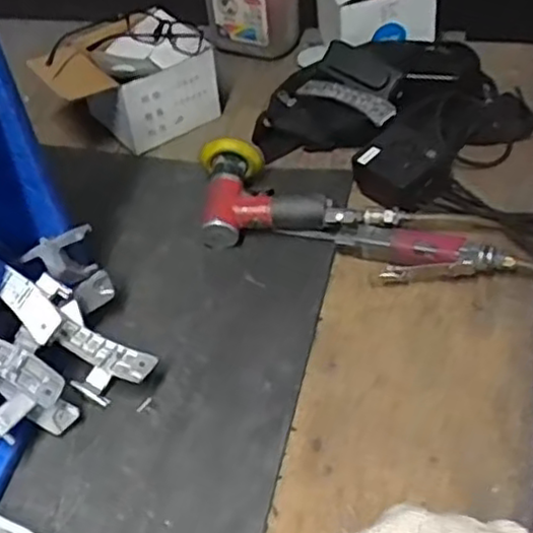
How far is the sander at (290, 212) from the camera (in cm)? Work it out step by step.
Edge pixels: (202, 217), (403, 214)
Real size: about 21.6 cm
Size in pixels = sqrt((403 - 202)^2 + (217 - 214)^2) = 201 px
Focal length: about 700 px
Depth = focal length * real size / size in pixels = 700 * 21.6 / 201 = 75.2 cm
